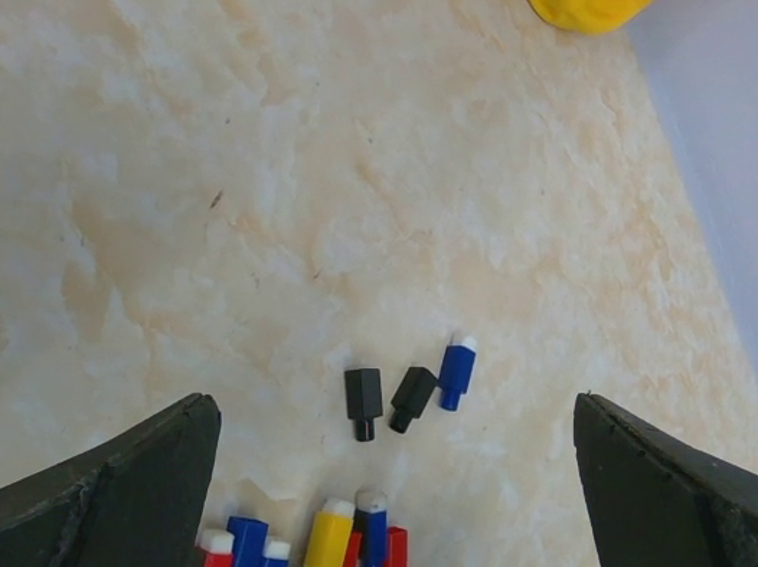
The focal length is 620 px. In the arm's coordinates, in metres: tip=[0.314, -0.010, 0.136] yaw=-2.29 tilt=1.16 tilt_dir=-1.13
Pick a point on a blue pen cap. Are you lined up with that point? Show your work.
Blue pen cap: at (250, 528)
Where the gripper would land, going straight down: (180, 410)
Error right in the image ≈ 0.025 m
Error up in the image ≈ -0.046 m
Image right, in the arm's axes = (cos(yaw), sin(yaw)) = (cos(-2.29), sin(-2.29)) = (-0.659, -0.752)
Image up, in the arm's axes = (-sin(yaw), cos(yaw)) = (0.752, -0.659)
Move = error right · image right + error up · image up = 0.025 · (-0.659, -0.752) + (-0.046) · (0.752, -0.659) = (-0.051, 0.012) m
New position = tip + move = (0.314, -0.010) + (-0.051, 0.012) = (0.263, 0.002) m
Distance to move = √((-0.051)² + 0.012²) = 0.052 m
Lined up (within 0.02 m)? 0.052 ≥ 0.02, so no
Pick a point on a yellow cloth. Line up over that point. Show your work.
Yellow cloth: at (588, 15)
Where the gripper would land, going straight down: (180, 410)
Error right in the image ≈ 0.242 m
Error up in the image ≈ 0.255 m
Image right, in the arm's axes = (cos(yaw), sin(yaw)) = (cos(-2.29), sin(-2.29)) = (-0.659, -0.752)
Image up, in the arm's axes = (-sin(yaw), cos(yaw)) = (0.752, -0.659)
Move = error right · image right + error up · image up = 0.242 · (-0.659, -0.752) + 0.255 · (0.752, -0.659) = (0.032, -0.350) m
New position = tip + move = (0.314, -0.010) + (0.032, -0.350) = (0.346, -0.360) m
Distance to move = √(0.032² + (-0.350)²) = 0.351 m
Lined up before moving (within 0.02 m)? 0.351 ≥ 0.02, so no
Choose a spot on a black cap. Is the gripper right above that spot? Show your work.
Black cap: at (363, 392)
Where the gripper would land, going straight down: (180, 410)
Error right in the image ≈ 0.080 m
Error up in the image ≈ 0.009 m
Image right, in the arm's axes = (cos(yaw), sin(yaw)) = (cos(-2.29), sin(-2.29)) = (-0.659, -0.752)
Image up, in the arm's axes = (-sin(yaw), cos(yaw)) = (0.752, -0.659)
Move = error right · image right + error up · image up = 0.080 · (-0.659, -0.752) + 0.009 · (0.752, -0.659) = (-0.046, -0.066) m
New position = tip + move = (0.314, -0.010) + (-0.046, -0.066) = (0.268, -0.076) m
Distance to move = √((-0.046)² + (-0.066)²) = 0.080 m
Lined up (within 0.02 m)? 0.080 ≥ 0.02, so no
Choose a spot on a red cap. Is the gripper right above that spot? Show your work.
Red cap: at (398, 536)
Where the gripper would land, going straight down: (180, 410)
Error right in the image ≈ 0.105 m
Error up in the image ≈ -0.059 m
Image right, in the arm's axes = (cos(yaw), sin(yaw)) = (cos(-2.29), sin(-2.29)) = (-0.659, -0.752)
Image up, in the arm's axes = (-sin(yaw), cos(yaw)) = (0.752, -0.659)
Move = error right · image right + error up · image up = 0.105 · (-0.659, -0.752) + (-0.059) · (0.752, -0.659) = (-0.114, -0.040) m
New position = tip + move = (0.314, -0.010) + (-0.114, -0.040) = (0.200, -0.050) m
Distance to move = √((-0.114)² + (-0.040)²) = 0.121 m
Lined up (within 0.02 m)? 0.121 ≥ 0.02, so no
